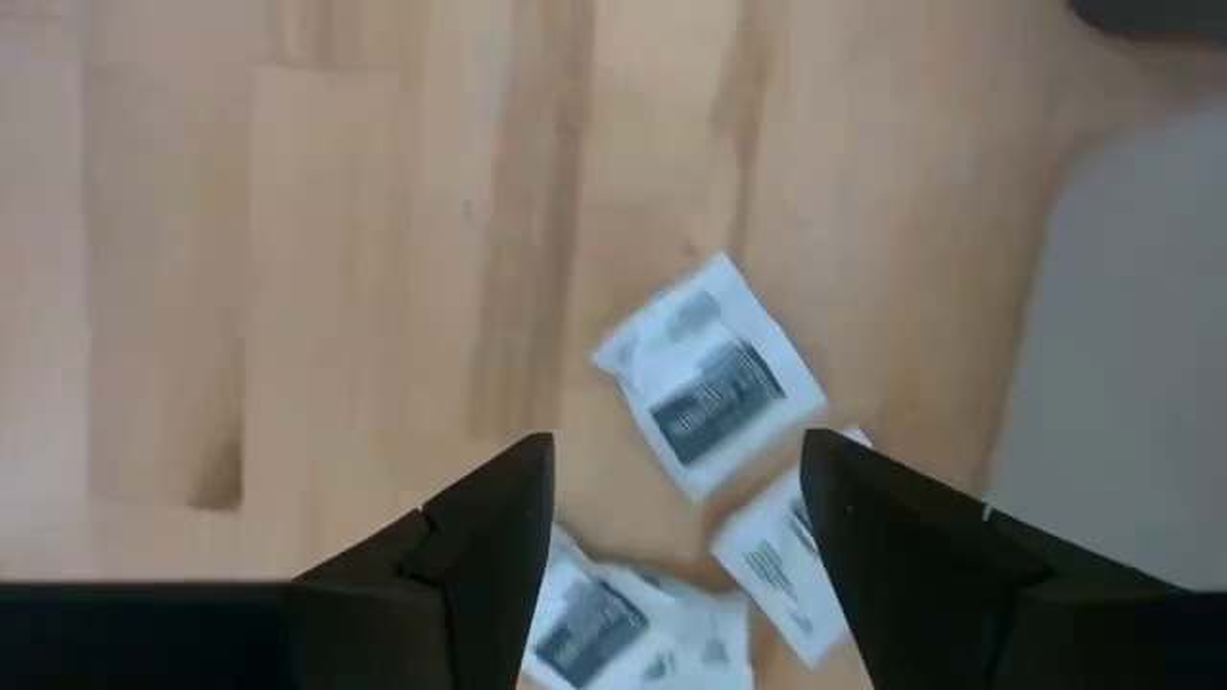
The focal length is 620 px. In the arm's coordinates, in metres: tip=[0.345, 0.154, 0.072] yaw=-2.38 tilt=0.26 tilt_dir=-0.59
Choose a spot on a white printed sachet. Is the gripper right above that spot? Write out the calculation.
White printed sachet: at (700, 357)
Spot straight below the gripper: (666, 388)
Error right in the image ≈ 0.009 m
Error up in the image ≈ 0.009 m
Image right, in the arm's axes = (cos(yaw), sin(yaw)) = (cos(-2.38), sin(-2.38)) = (-0.724, -0.690)
Image up, in the arm's axes = (-sin(yaw), cos(yaw)) = (0.690, -0.724)
Move = error right * image right + error up * image up = 0.009 * (-0.724, -0.690) + 0.009 * (0.690, -0.724) = (0.000, -0.013) m
New position = tip + move = (0.345, 0.154) + (0.000, -0.013) = (0.345, 0.141) m
Length of the move = sqrt(0.000^2 + (-0.013)^2) = 0.013 m
Lined up (within 0.02 m)? 0.013 < 0.02, so yes
